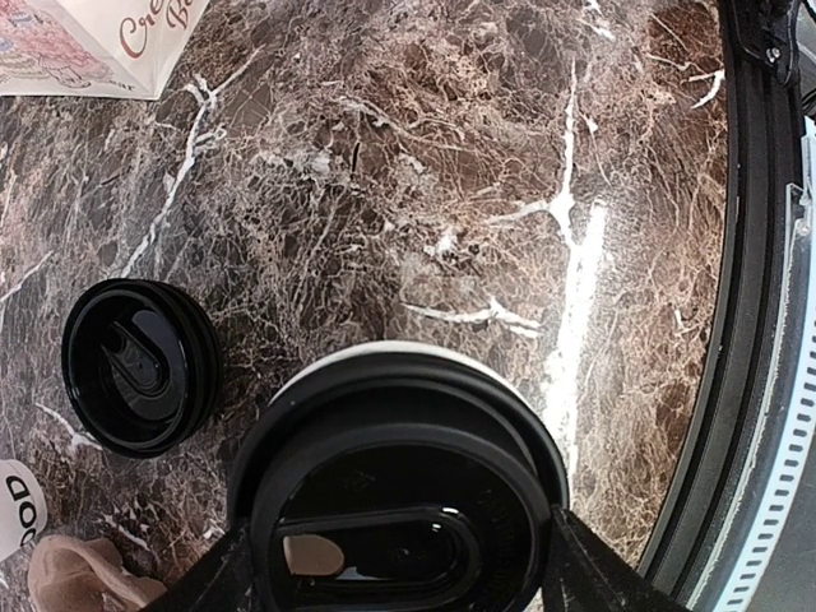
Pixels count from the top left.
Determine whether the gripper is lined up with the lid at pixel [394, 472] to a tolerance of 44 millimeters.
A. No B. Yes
B
